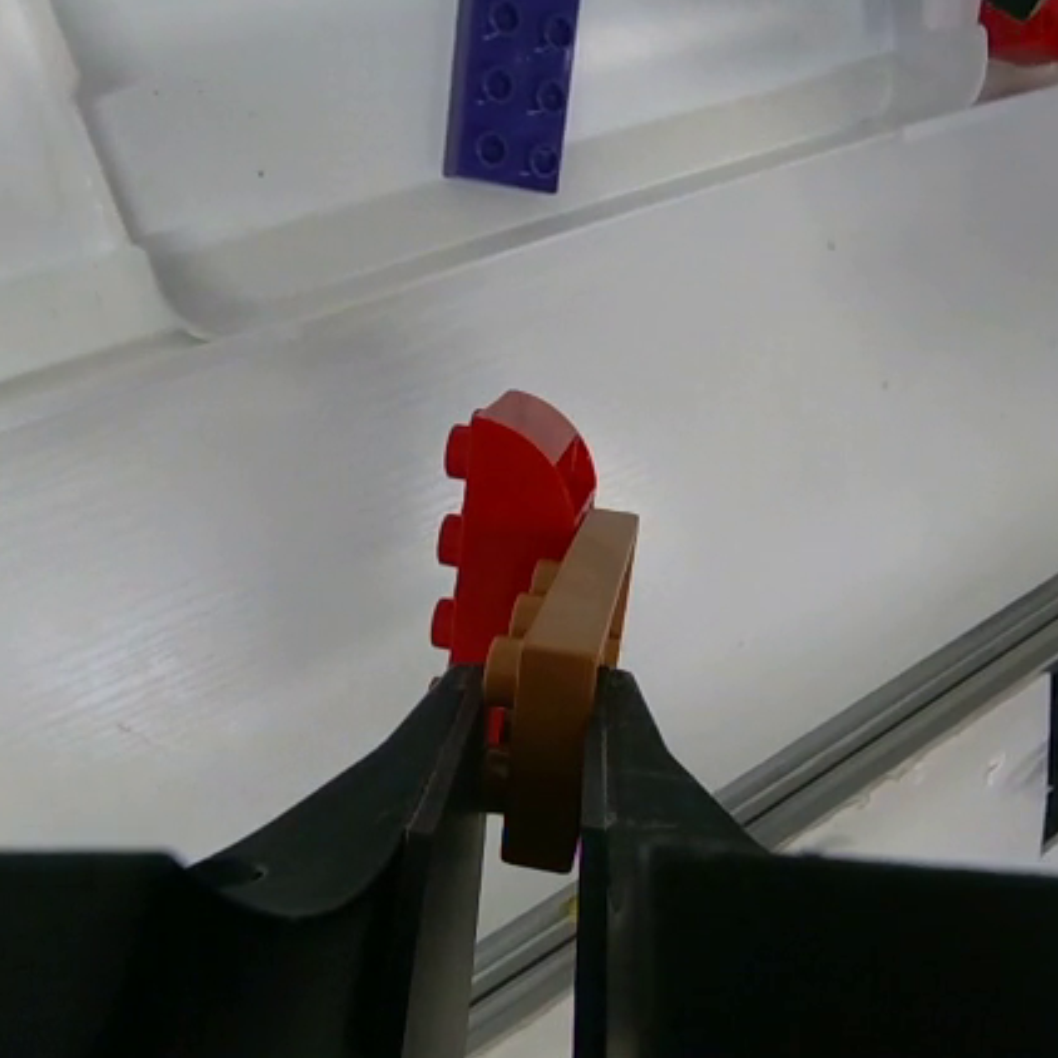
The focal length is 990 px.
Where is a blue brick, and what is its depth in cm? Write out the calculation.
Pixel: (517, 13)
Endpoints: (455, 70), (569, 82)
Span in pixels = sqrt((569 - 455)**2 + (82 - 70)**2) = 115 px
True span ~ 3.2 cm
Distance = focal length * true span / span in pixels = 990 * 3.2 / 115 = 27.5 cm
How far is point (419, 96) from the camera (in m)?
0.259
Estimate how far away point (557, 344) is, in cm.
30.6
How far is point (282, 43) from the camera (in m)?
0.239
